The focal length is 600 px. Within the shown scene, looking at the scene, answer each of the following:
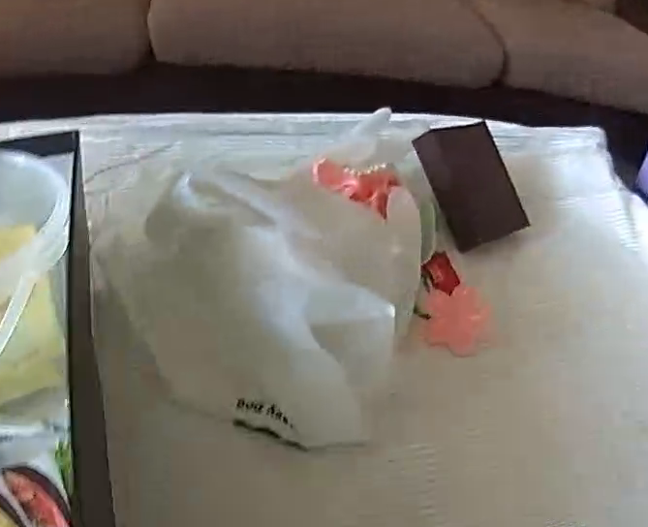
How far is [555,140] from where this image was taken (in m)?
0.568

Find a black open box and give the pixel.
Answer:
[108,520]

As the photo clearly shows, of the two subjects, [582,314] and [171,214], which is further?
[582,314]

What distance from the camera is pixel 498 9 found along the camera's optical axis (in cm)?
114.6

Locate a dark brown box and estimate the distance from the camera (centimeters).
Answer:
(472, 186), 45.1 centimeters

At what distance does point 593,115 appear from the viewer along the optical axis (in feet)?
3.806

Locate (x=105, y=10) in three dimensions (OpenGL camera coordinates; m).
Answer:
(-0.355, 0.437, -0.894)

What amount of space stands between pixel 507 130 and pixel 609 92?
0.746 metres

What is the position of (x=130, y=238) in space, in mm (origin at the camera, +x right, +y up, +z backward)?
(-135, 20, -405)

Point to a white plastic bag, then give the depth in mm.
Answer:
(273, 307), 252 mm

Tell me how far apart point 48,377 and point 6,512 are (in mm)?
76

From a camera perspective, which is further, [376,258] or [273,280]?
[376,258]

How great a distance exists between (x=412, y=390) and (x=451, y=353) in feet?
0.145

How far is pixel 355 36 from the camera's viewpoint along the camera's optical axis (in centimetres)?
98.2

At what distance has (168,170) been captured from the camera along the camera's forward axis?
470 millimetres

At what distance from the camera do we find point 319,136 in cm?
53.1

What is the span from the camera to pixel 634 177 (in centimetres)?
63.3

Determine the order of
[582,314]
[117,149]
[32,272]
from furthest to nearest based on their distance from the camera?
[117,149]
[582,314]
[32,272]

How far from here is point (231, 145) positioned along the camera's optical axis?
0.505 m

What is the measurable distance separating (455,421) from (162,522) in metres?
0.174
